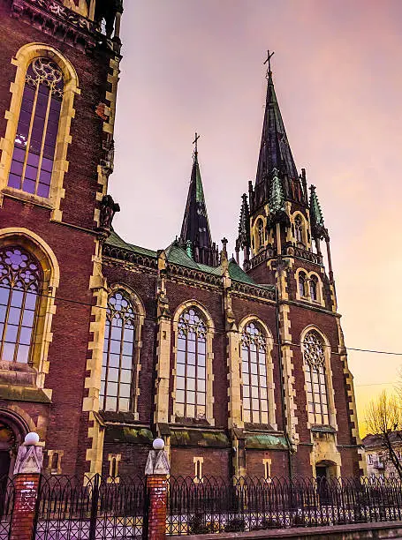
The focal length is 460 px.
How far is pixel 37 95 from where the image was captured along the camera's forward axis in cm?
1995

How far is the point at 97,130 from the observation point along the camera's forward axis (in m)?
20.9

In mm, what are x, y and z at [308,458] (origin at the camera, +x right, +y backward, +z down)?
(6259, -26922, 10954)

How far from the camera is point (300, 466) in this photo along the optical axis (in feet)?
86.7

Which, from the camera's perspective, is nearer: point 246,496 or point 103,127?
point 246,496

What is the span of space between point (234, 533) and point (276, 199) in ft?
85.8

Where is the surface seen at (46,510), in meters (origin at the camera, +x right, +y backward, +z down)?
(-4.91, -14.72, 7.64)

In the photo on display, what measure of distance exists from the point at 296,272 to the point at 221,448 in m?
13.8

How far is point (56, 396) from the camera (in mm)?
16281

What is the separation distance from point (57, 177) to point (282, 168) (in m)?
22.7

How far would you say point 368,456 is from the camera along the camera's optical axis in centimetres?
7612

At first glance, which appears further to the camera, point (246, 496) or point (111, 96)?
point (111, 96)

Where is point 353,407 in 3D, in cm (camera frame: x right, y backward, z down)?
(1013, -3073, 911)

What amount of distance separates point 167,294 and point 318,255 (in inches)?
578

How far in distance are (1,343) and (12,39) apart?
42.3 feet

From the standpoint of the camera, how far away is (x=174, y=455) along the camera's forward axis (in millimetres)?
21938

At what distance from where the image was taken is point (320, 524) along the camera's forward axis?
14.9 metres

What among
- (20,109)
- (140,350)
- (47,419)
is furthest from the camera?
(140,350)

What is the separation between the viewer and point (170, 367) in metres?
24.0

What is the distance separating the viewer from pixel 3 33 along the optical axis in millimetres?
19500

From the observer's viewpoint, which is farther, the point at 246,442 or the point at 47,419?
the point at 246,442

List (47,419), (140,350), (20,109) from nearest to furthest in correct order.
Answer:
(47,419) → (20,109) → (140,350)

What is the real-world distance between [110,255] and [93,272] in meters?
5.08
